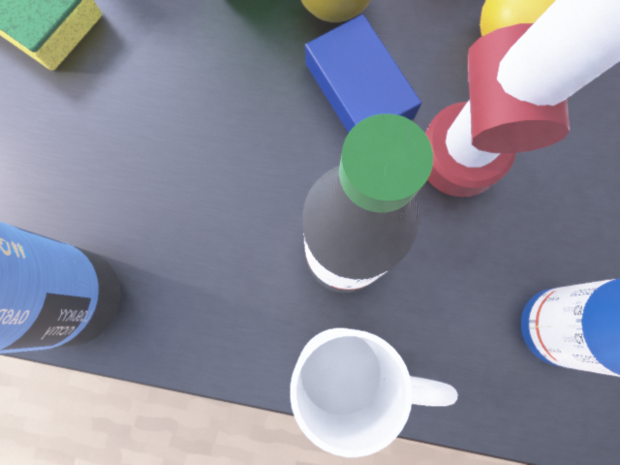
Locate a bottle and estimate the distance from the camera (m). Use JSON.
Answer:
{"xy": [367, 203], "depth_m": 0.166}

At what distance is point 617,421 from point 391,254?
26.3 cm

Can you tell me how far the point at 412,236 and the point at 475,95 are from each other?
0.10 meters

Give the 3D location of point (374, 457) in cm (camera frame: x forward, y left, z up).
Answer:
(96.4, -12.7, -44.5)

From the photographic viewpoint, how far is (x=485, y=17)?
0.38 metres

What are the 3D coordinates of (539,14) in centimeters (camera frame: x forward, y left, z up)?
(35.5, -16.7, 15.9)

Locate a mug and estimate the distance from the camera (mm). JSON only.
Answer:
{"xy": [356, 392], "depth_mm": 364}

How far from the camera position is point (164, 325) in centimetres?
37.8

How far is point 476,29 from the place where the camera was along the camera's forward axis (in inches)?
16.64

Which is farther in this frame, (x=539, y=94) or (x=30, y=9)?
(x=30, y=9)

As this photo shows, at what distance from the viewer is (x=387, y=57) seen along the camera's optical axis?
1.260 ft

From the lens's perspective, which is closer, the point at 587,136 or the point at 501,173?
the point at 501,173

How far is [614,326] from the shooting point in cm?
26.7

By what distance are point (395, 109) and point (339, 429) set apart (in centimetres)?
23.4

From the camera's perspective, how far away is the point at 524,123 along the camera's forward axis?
0.26 m

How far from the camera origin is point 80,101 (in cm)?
41.3

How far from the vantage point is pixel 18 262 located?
254 mm

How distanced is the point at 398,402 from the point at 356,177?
0.17 meters

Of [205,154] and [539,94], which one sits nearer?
[539,94]
